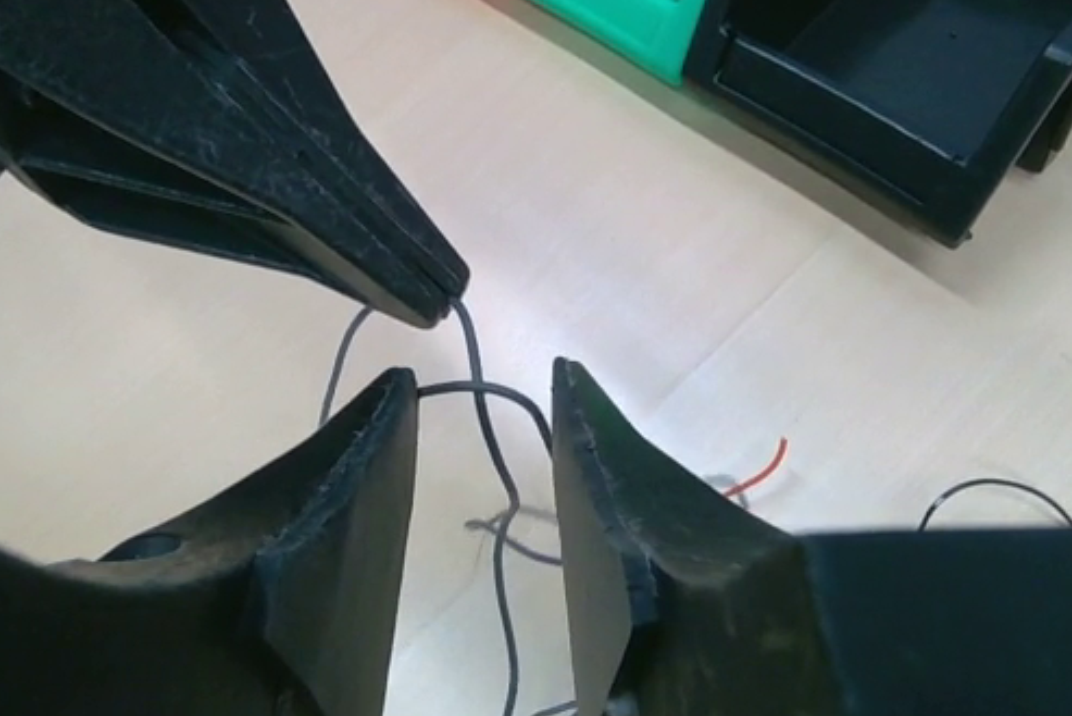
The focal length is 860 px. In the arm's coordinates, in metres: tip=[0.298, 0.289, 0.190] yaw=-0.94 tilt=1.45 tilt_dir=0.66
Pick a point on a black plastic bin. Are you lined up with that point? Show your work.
Black plastic bin: at (927, 3)
Spot straight below the gripper: (645, 587)
Offset right in the picture ≈ 0.140 m
Offset up in the picture ≈ 0.211 m
Picture right, in the arm's axes = (cos(yaw), sin(yaw)) = (cos(-0.94), sin(-0.94)) = (0.590, -0.808)
Picture up, in the arm's axes = (-sin(yaw), cos(yaw)) = (0.808, 0.590)
Move = offset right × picture right + offset up × picture up = 0.140 × (0.590, -0.808) + 0.211 × (0.808, 0.590) = (0.253, 0.011) m
Target = tip + move = (0.298, 0.289) + (0.253, 0.011) = (0.551, 0.300) m
Length of the move = √(0.253² + 0.011²) = 0.253 m
Lined up (within 0.02 m)? 0.253 ≥ 0.02, so no
